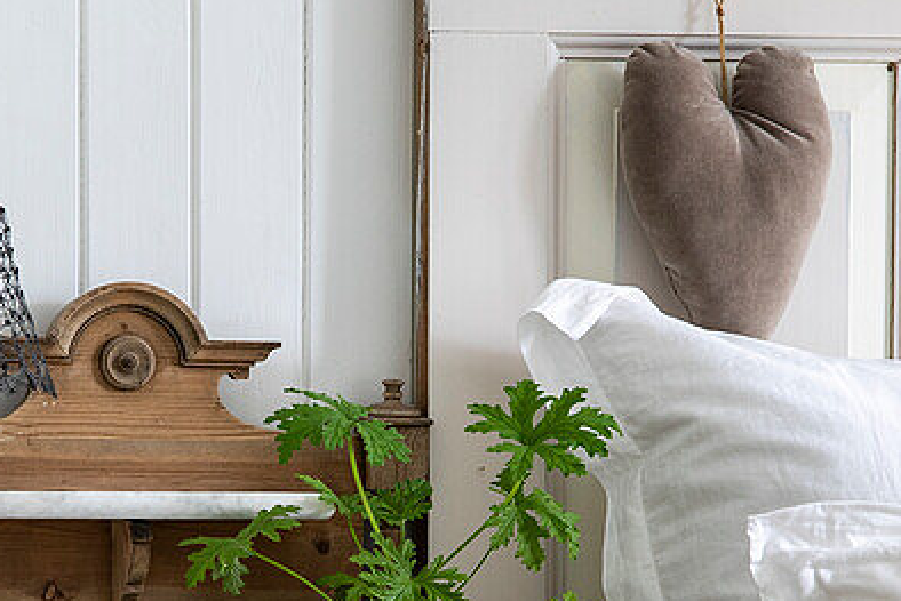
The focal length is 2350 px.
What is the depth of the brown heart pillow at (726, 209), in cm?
231.6
